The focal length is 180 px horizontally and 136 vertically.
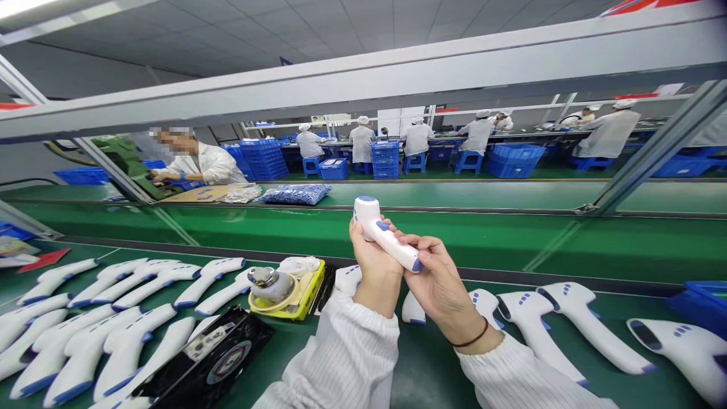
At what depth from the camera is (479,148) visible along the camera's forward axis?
3173 mm

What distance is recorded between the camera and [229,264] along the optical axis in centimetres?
47.2

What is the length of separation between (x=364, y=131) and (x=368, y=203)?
3.587m

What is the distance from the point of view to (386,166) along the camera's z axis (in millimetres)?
3281

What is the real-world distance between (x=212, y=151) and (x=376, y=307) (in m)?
1.713

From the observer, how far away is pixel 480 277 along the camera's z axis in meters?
0.404

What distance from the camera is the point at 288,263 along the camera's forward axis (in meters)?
0.416

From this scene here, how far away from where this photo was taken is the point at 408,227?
33.13 inches

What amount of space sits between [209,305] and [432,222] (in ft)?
2.640

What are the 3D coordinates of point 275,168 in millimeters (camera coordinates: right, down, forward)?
(-1909, -1213, 4173)

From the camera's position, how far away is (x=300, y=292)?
1.143ft

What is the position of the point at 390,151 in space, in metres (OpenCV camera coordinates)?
(0.598, -1.285, 3.091)

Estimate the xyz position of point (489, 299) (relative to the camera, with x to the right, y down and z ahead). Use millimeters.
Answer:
(250, 230, 330)

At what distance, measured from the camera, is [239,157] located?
3912 millimetres

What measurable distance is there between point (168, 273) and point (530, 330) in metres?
0.797

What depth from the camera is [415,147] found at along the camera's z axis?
10.985ft
